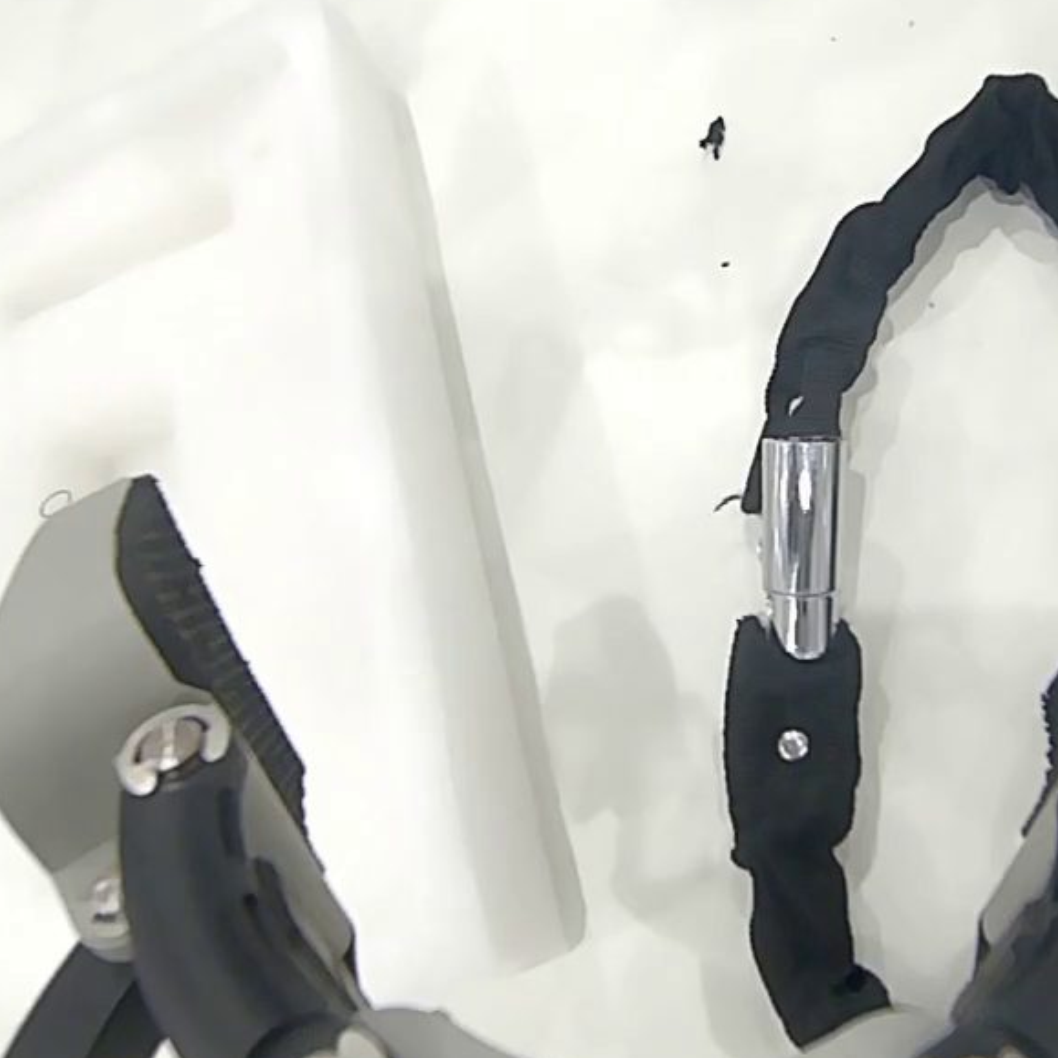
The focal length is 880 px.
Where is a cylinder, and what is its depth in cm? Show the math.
Location: (803, 541)
Endpoints: (799, 437), (799, 660)
Apparent span = 660 - 437 = 223 px
Physical span ≈ 4.9 cm
Depth = focal length * physical span / apparent span = 880 * 4.9 / 223 = 19.3 cm
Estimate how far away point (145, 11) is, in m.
0.374
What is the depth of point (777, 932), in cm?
18.3
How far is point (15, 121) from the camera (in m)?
0.374
